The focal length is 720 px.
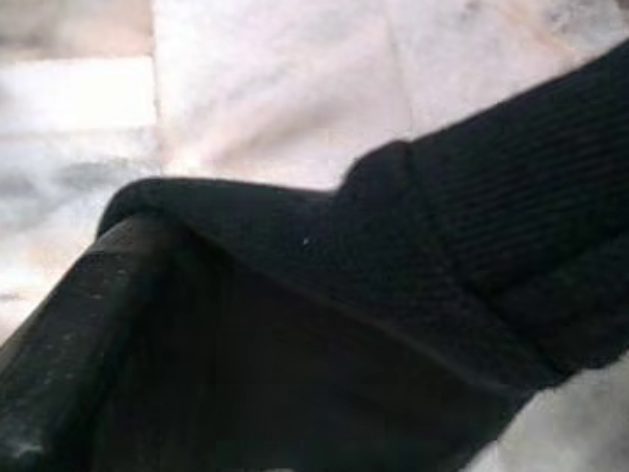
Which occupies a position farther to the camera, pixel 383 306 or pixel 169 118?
pixel 169 118

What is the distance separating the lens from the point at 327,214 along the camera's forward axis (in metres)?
0.075

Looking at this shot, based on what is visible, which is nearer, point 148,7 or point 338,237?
point 338,237

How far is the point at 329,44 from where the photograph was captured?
91.5cm

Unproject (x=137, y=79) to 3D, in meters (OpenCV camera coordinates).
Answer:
(-0.225, -0.203, 0.935)

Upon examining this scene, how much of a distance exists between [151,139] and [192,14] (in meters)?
0.194

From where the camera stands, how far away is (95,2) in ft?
3.262

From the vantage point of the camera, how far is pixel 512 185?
0.061m

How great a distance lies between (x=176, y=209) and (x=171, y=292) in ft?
0.052

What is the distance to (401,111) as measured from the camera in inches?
33.99

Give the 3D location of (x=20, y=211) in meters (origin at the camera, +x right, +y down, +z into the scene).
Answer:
(-0.348, -0.031, 0.888)

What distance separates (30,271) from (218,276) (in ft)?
2.719

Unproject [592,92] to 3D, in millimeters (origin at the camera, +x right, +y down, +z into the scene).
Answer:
(25, -13, 61)

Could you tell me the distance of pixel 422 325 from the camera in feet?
0.218

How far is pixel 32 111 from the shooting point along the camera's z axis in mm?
940

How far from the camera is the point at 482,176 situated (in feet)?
0.205

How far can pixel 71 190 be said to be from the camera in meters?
0.888

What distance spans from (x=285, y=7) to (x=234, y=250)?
3.011ft

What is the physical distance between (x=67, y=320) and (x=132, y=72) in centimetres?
92.3

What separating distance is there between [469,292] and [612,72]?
0.078 feet

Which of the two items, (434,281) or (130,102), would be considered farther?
(130,102)
